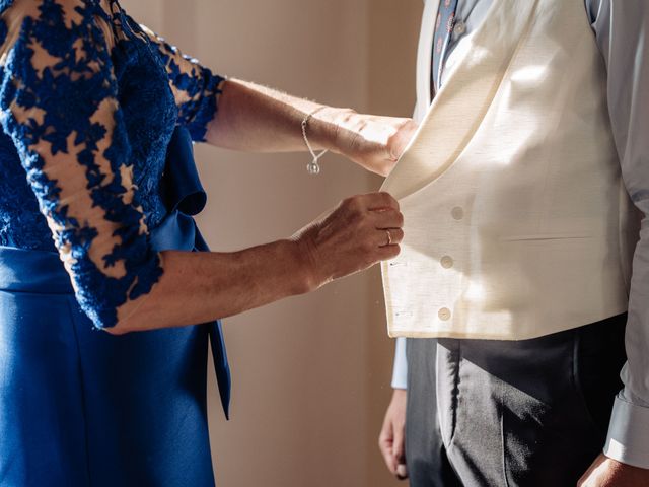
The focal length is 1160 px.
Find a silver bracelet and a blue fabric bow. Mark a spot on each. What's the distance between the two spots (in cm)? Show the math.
Silver bracelet: pixel (316, 157), depth: about 137.8 cm
Blue fabric bow: pixel (188, 233), depth: about 129.2 cm
Gap across the image: about 17.0 cm
Depth gap = 137.8 - 129.2 = 8.6 cm
Total distance = sqrt(gap across the image^2 + depth gap^2) = sqrt(17.0^2 + 8.6^2) = 19.1 cm
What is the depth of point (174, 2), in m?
1.65
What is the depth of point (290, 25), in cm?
175.9
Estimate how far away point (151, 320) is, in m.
1.13
